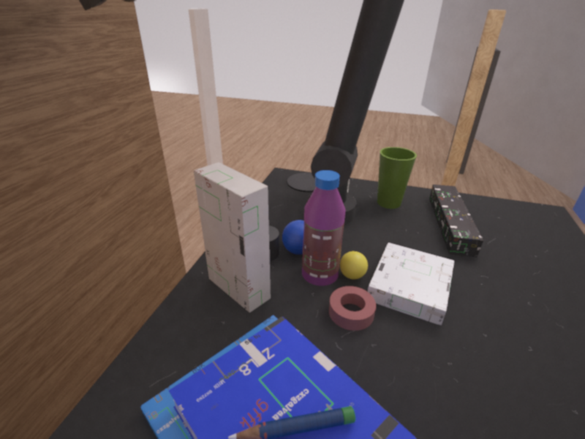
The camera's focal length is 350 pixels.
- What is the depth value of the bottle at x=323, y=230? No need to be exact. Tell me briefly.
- Looks like 0.45 metres.
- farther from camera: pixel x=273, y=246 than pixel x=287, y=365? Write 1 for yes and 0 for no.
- 1
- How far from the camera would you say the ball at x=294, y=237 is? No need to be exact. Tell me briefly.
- Close to 0.53 metres.
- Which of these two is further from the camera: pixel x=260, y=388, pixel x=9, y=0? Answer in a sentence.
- The more distant is pixel x=9, y=0.
